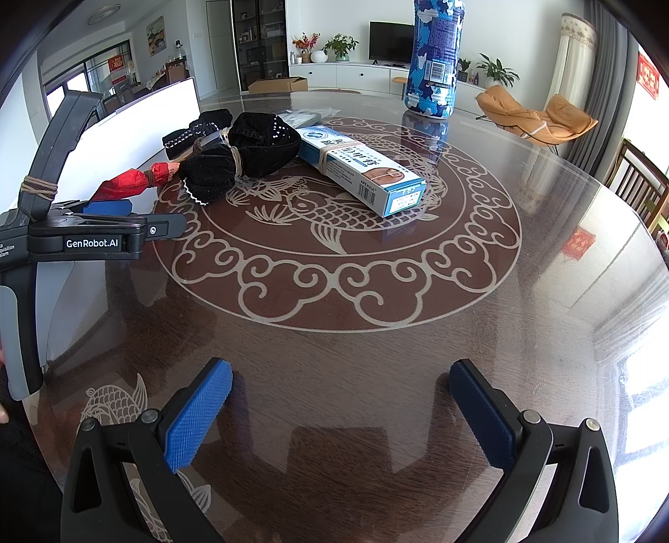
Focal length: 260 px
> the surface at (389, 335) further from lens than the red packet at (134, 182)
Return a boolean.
False
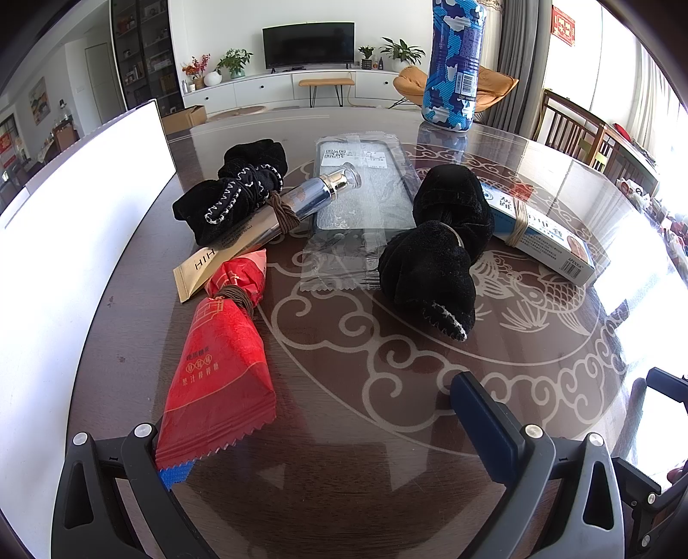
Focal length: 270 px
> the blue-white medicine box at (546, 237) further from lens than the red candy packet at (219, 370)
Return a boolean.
True
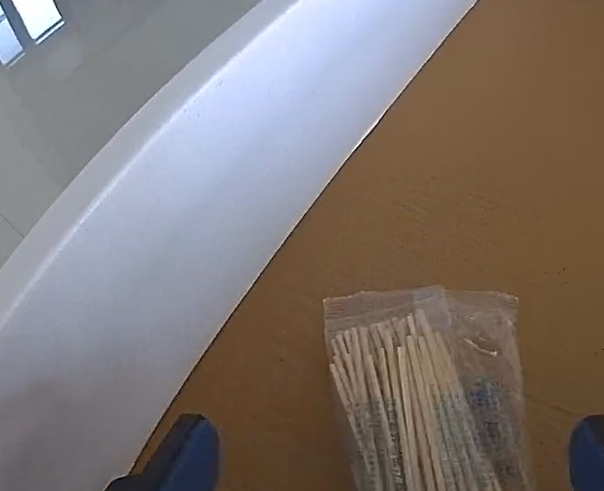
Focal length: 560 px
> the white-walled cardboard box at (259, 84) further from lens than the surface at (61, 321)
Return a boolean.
True
